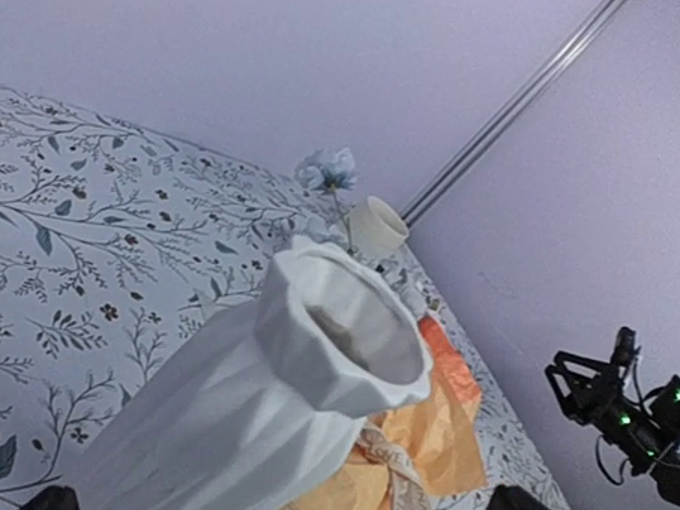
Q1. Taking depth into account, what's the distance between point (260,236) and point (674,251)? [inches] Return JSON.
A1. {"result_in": 27.9}

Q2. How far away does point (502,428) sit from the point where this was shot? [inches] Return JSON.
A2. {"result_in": 30.7}

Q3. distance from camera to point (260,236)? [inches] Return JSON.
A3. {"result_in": 26.3}

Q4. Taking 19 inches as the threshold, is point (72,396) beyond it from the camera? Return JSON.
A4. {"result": false}

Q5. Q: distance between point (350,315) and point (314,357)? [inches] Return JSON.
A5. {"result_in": 2.3}

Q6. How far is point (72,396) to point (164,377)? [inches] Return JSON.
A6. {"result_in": 7.6}

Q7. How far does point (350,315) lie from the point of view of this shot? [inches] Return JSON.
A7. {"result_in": 8.0}

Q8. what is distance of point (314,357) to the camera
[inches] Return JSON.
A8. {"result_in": 5.8}

